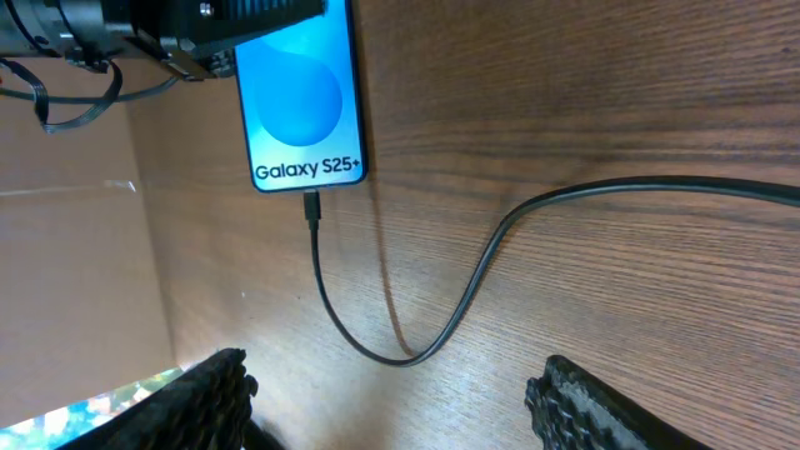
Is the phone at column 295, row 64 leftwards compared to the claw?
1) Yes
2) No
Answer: 1
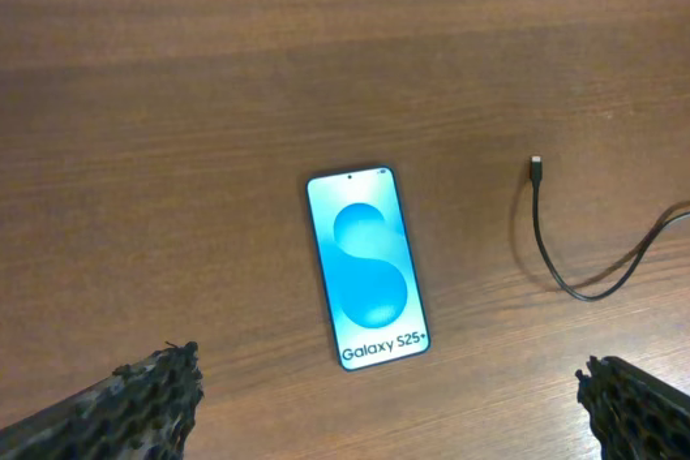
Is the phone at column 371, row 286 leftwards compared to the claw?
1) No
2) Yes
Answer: 2
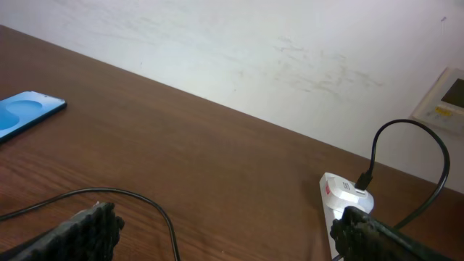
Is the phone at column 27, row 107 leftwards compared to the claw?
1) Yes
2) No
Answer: 1
